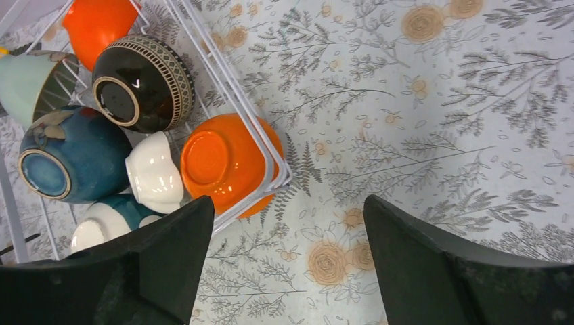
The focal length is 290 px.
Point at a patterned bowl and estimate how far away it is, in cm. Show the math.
Location: (144, 95)
Opposite edges: (143, 36), (143, 132)
Size in the image = 132 − 36 = 96 px
True size ≈ 10.0 cm
Depth = focal length × true size ÷ size in the image = 290 × 10.0 ÷ 96 = 30.2 cm
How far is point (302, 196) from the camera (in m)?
0.323
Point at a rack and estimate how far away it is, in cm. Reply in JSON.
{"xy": [184, 13], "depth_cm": 42.5}
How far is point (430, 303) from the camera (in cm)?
8.0
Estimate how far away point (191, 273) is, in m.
0.119
